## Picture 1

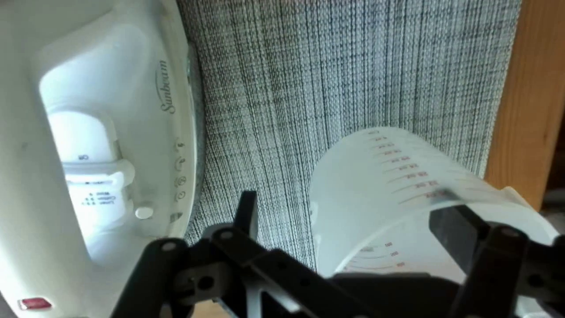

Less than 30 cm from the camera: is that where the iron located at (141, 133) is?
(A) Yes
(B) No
(A) Yes
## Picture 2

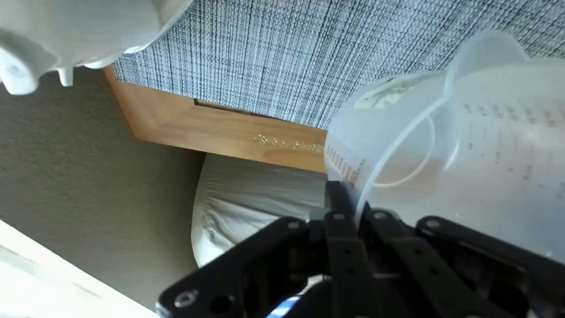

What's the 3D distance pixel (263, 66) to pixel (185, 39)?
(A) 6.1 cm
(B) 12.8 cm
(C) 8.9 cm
(A) 6.1 cm
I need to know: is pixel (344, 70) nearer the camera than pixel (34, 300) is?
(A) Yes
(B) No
(A) Yes
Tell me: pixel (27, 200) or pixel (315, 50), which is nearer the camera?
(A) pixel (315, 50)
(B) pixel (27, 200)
(A) pixel (315, 50)
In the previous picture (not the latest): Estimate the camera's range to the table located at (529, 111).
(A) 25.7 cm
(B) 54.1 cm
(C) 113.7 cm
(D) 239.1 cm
(A) 25.7 cm
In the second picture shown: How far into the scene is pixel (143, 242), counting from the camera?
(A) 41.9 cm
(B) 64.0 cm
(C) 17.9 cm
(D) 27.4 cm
(B) 64.0 cm
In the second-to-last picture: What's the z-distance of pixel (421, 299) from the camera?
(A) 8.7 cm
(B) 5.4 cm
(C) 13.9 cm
(A) 8.7 cm
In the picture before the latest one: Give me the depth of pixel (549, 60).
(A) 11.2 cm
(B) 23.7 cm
(B) 23.7 cm
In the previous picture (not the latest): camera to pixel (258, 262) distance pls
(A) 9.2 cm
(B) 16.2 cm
(A) 9.2 cm
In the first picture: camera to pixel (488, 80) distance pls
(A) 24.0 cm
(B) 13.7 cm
(A) 24.0 cm
